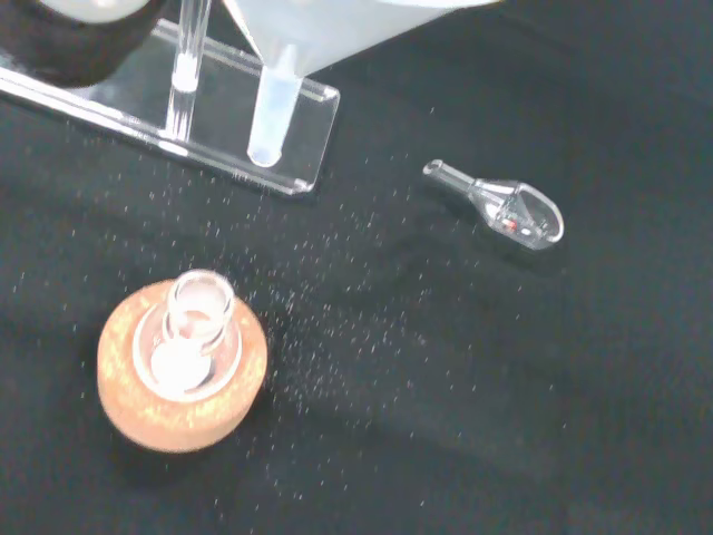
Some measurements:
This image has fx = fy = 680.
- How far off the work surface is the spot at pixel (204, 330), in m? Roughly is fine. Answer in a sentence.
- Measured up from the work surface, the spot at pixel (204, 330) is at 0.08 m.
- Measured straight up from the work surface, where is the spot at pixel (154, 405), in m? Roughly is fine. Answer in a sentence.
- The spot at pixel (154, 405) is 0.03 m above the work surface.
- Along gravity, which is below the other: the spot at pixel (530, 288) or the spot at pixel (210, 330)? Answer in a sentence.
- The one that's lower is the spot at pixel (530, 288).
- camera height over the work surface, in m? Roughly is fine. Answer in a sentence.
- The lens's height over the work surface is 0.34 m.
